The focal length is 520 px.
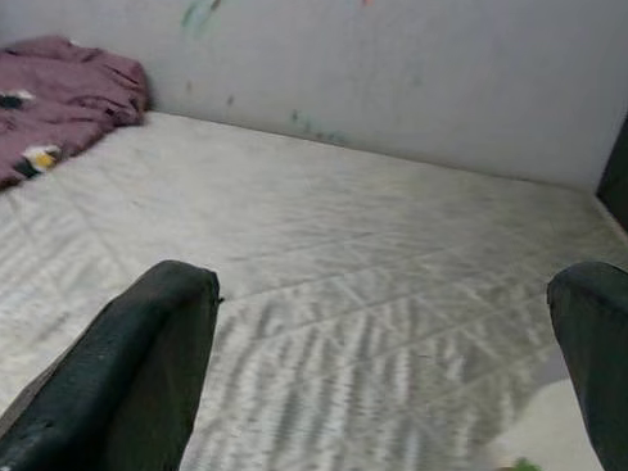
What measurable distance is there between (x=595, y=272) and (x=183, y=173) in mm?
1068

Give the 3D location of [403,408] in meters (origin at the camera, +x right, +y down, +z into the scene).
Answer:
(0.105, 0.202, 0.605)

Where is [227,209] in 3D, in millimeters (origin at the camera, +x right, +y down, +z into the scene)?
(-157, -47, 986)

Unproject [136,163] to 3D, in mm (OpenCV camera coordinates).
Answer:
(-365, -148, 1120)

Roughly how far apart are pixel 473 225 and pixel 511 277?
0.189 meters

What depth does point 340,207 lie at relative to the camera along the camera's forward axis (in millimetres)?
1057

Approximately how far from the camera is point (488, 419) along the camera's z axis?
0.605 meters

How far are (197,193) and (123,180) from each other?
0.144m

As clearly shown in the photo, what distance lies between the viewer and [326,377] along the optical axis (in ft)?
2.084

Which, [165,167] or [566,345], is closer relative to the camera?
[566,345]

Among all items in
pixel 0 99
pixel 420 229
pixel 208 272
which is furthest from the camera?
pixel 0 99

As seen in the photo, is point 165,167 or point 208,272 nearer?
point 208,272

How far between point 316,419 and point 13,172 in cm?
75.3

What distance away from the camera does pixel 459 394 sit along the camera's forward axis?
63.6 cm

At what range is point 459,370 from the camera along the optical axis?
0.674 meters

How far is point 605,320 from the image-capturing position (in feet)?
0.266

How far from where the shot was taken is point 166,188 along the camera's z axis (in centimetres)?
103.8

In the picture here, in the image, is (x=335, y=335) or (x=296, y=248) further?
(x=296, y=248)

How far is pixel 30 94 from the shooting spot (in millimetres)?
1249

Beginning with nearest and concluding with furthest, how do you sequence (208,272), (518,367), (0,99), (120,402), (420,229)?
(120,402) < (208,272) < (518,367) < (420,229) < (0,99)

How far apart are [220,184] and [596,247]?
2.530 ft

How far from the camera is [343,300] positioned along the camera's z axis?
2.548 ft

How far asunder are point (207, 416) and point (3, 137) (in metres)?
0.829
